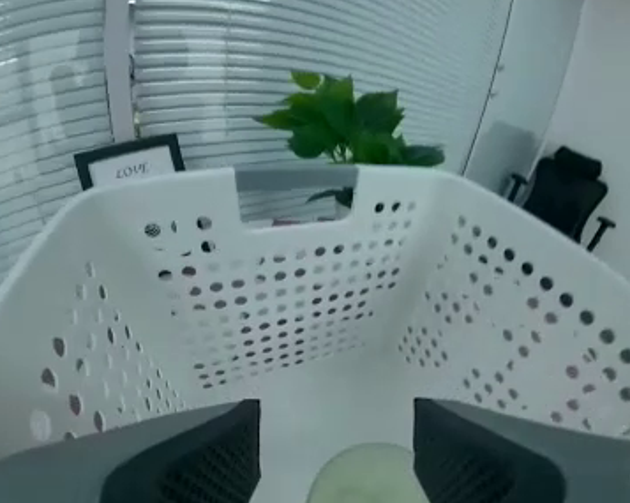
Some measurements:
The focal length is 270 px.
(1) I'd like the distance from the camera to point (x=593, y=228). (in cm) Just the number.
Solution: 135.7
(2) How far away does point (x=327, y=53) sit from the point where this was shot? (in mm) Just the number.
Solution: 485
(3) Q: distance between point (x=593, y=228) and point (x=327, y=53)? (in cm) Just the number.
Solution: 220.2
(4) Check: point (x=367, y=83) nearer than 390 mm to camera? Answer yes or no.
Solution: No.
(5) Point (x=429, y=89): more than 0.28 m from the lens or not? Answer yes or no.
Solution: Yes.
